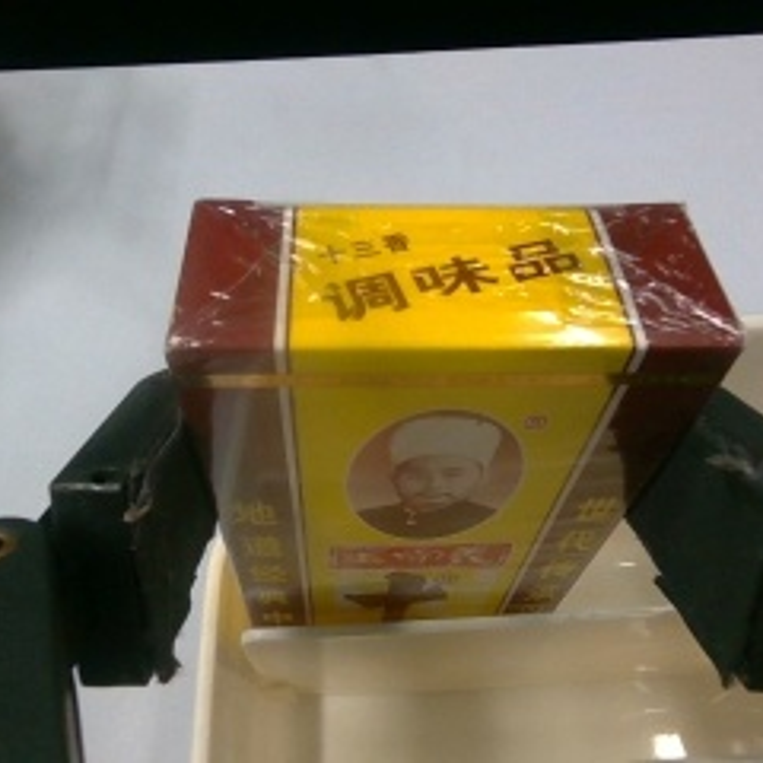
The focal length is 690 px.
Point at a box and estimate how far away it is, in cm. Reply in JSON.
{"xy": [449, 364], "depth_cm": 6.3}
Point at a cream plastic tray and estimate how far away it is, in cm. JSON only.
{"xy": [583, 681], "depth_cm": 17.2}
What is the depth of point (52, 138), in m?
0.314
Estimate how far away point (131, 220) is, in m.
0.281
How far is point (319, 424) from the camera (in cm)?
7.0
